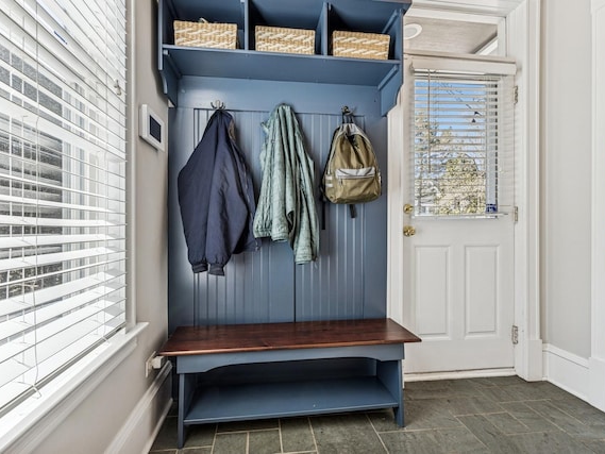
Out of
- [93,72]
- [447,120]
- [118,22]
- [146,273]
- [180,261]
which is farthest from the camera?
[447,120]

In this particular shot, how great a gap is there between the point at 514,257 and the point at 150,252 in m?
2.19

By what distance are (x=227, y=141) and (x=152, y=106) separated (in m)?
0.38

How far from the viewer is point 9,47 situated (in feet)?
2.22

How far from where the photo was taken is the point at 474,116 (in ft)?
7.17

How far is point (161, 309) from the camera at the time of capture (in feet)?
5.58

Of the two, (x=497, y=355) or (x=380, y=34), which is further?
(x=497, y=355)

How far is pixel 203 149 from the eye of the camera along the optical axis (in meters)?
1.73

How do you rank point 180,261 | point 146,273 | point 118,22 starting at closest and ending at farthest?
point 118,22 < point 146,273 < point 180,261

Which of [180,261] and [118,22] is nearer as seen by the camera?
[118,22]

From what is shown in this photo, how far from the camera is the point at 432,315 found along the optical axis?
2.15 meters

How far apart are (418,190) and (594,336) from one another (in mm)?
1208

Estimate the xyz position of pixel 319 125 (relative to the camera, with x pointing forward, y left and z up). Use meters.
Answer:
(1.93, -0.10, 0.58)

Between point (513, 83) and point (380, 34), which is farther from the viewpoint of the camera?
point (513, 83)

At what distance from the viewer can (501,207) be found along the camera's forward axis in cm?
221

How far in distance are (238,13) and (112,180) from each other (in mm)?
1057

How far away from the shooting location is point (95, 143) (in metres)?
1.08

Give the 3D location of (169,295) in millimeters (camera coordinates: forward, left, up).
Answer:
(1811, 722, -369)

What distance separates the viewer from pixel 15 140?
2.57 ft

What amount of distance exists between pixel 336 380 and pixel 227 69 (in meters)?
1.77

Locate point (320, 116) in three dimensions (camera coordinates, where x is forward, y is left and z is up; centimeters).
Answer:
(193, -10, 63)

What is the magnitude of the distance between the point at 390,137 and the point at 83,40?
61.9 inches

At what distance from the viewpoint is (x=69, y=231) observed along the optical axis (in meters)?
1.04
